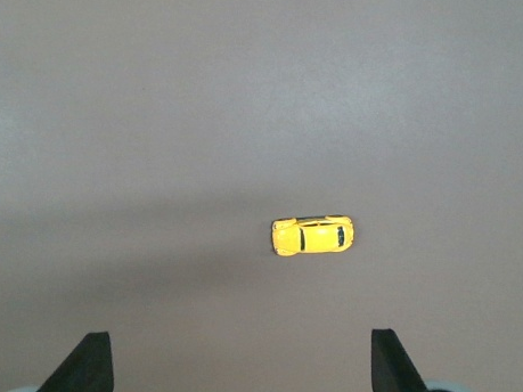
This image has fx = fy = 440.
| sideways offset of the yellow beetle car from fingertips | right: 6.4 centimeters |
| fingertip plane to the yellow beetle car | 39.6 centimeters |
